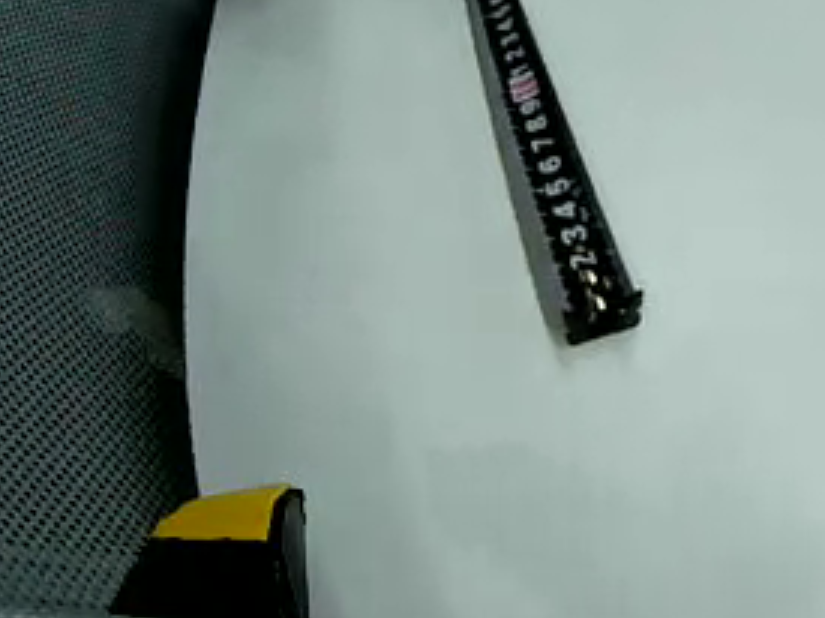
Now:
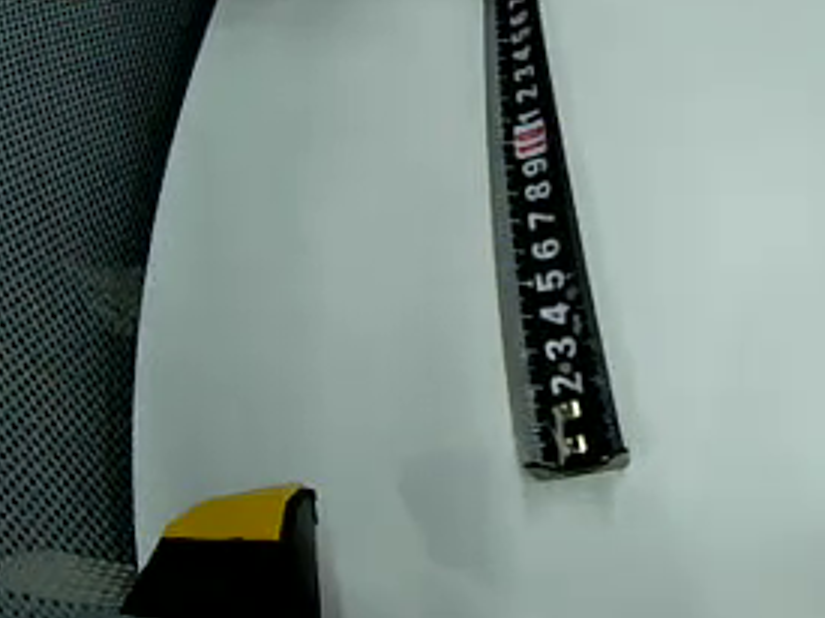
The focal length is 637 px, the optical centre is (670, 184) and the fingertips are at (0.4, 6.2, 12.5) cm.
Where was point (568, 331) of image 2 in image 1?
[600, 289]
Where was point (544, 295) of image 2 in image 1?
[573, 250]
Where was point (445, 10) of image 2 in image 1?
[429, 7]
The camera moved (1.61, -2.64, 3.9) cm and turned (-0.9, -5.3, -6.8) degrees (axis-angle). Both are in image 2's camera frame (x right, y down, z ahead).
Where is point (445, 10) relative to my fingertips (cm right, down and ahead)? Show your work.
In image 1: (429, 7)
Lens distortion: large, but it mostly cancels out here
Corrected for the turn = (429, 7) rotated by (0.9, 5.3, 6.8) degrees = (516, -22)
Disparity in x = 516 − 445 = 71 px
Pixels from centre = 516 − 670 = -154 px
Depth = (focal length × move right − pixels from centre × move ahead) / disparity = (637 × 1.61 − (-154) × 3.9) / 71 = (1025.57 − (-600.6)) / 71 = 1626.17 / 71 = 22.9 cm
Right of the camera ≈ -8.7 cm
Down from the camera ≈ -6.8 cm
Offset = (right, down, depth) − fingertips = (-8.7, -6.8, 22.9) − (0.4, 6.2, 12.5) = (-9.1, -13.0, 10.4) cm
Between the fingers? no
